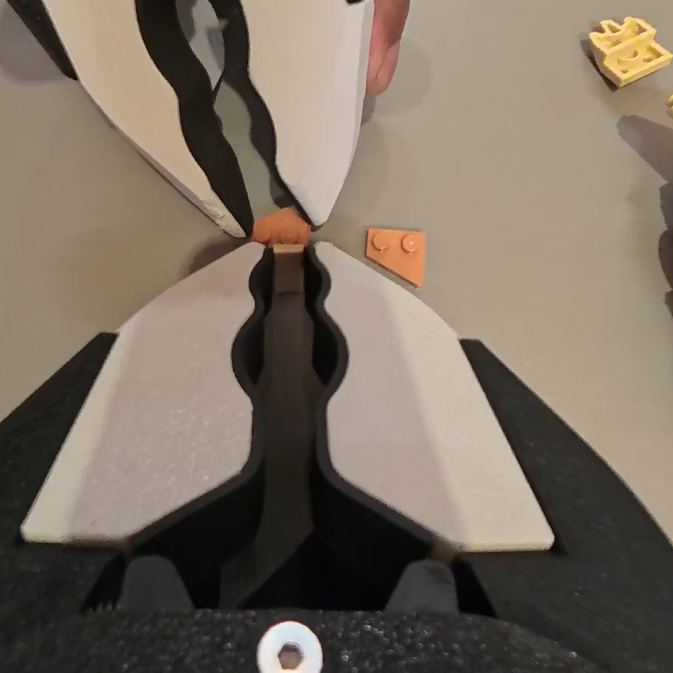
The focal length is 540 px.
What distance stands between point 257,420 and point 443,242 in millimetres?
93

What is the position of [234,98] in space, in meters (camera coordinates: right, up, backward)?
(-0.033, 0.075, -0.159)

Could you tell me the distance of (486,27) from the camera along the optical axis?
0.162 m

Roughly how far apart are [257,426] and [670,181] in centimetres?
14.2

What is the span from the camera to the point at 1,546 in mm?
62

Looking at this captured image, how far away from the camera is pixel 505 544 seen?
0.069 m

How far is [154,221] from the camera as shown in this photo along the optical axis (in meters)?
0.154

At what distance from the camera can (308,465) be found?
5.74 inches

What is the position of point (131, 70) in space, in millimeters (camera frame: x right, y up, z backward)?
(-47, 61, -112)

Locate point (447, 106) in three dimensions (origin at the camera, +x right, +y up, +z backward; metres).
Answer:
(0.032, 0.070, -0.159)

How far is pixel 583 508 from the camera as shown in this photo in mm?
74

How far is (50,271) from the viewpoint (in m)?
0.152

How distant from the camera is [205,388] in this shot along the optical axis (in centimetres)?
8.4

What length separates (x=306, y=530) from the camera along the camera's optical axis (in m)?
0.144

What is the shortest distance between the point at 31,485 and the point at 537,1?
186mm

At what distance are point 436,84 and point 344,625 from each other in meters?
0.151
